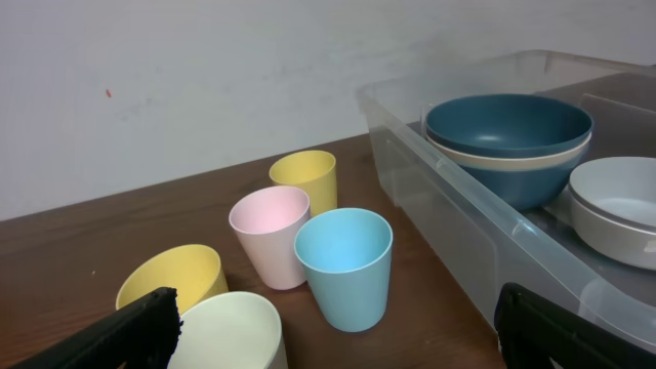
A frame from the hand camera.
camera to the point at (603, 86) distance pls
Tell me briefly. Approximately 35.4 centimetres.
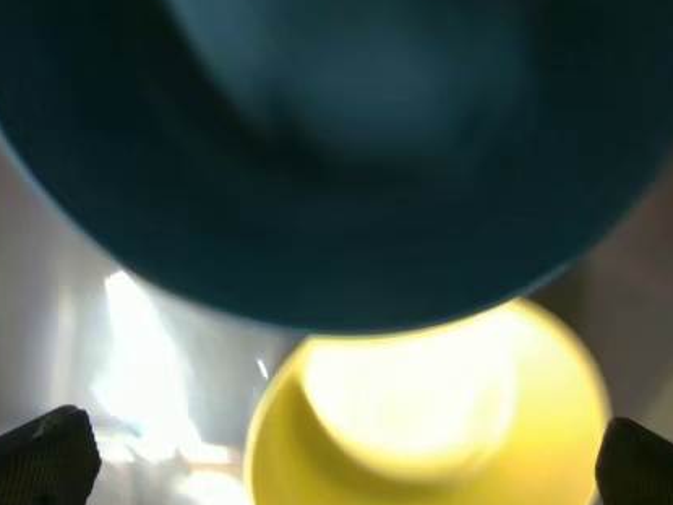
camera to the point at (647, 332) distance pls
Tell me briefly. Approximately 23.9 centimetres.
